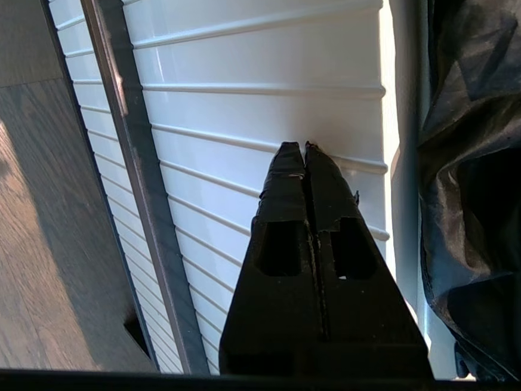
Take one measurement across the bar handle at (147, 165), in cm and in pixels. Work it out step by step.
Real size ≈ 2.0 cm
Edges: (127, 171), (159, 162)
Size in pixels = √((159 - 127)² + (171 - 162)²) = 33 px
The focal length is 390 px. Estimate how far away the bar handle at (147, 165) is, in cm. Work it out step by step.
Distance = focal length × real size / size in pixels = 390 × 2.0 / 33 = 23.6 cm
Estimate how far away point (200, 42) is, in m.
0.163
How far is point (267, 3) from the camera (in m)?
0.126
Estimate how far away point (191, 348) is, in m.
0.280
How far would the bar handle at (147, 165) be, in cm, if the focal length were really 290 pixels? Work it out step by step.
Distance = focal length × real size / size in pixels = 290 × 2.0 / 33 = 17.6 cm
